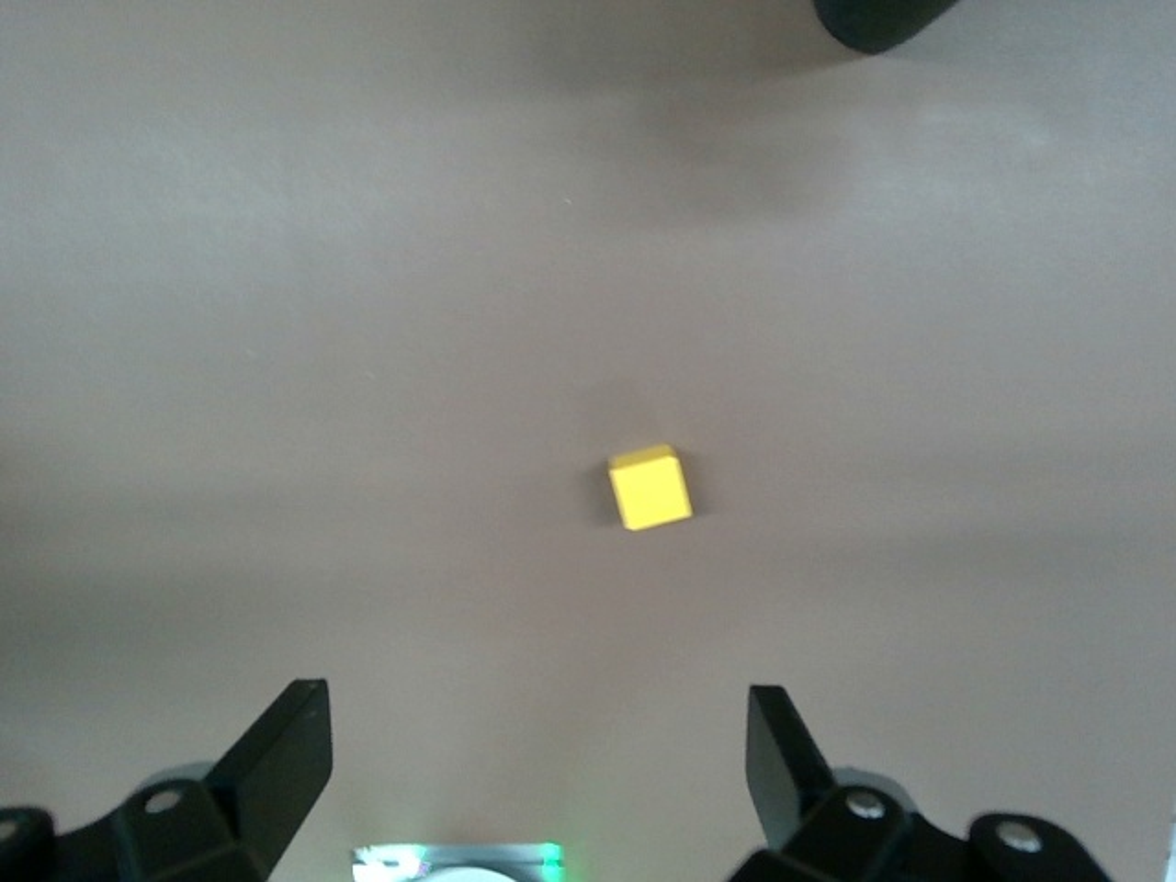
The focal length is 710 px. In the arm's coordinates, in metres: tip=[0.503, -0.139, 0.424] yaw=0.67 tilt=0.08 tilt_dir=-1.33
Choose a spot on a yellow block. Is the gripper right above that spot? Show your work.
Yellow block: pixel (651, 489)
Going straight down, the gripper lands at: (591, 418)
Gap right in the image ≈ 0.047 m
Gap up in the image ≈ -0.049 m
Image right, in the arm's axes = (cos(yaw), sin(yaw)) = (cos(0.67), sin(0.67)) = (0.784, 0.621)
Image up, in the arm's axes = (-sin(yaw), cos(yaw)) = (-0.621, 0.784)
Move = gap right × image right + gap up × image up = 0.047 × (0.784, 0.621) + (-0.049) × (-0.621, 0.784) = (0.067, -0.009) m
Goal = tip + move = (0.503, -0.139) + (0.067, -0.009) = (0.570, -0.148) m
Distance to move = √(0.067² + (-0.009)²) = 0.068 m
Lined up (within 0.02 m)? 0.068 ≥ 0.02, so no
